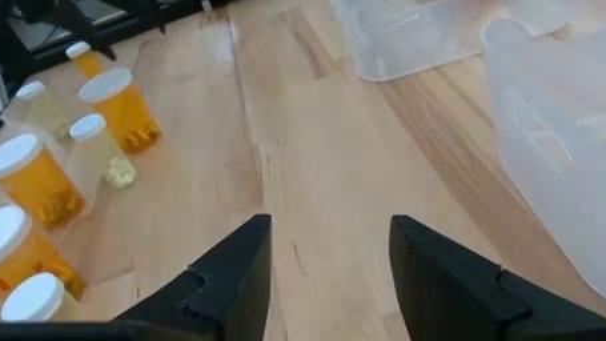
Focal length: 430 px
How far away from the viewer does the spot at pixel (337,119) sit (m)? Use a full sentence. From where the picture was taken, the spot at pixel (337,119) is about 0.341m away.
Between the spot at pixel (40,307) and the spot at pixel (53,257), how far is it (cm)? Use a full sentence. Measured in 3D, the distance from the spot at pixel (53,257) to the spot at pixel (40,307) is 8.1cm.
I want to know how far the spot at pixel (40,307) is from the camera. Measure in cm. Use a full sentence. Looking through the camera, the spot at pixel (40,307) is about 19.2cm away.
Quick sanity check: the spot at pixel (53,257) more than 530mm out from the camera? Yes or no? No.
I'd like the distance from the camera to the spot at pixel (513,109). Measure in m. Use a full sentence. From where the picture was taken, the spot at pixel (513,109) is about 0.209m away.
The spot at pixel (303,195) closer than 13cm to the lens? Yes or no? No.
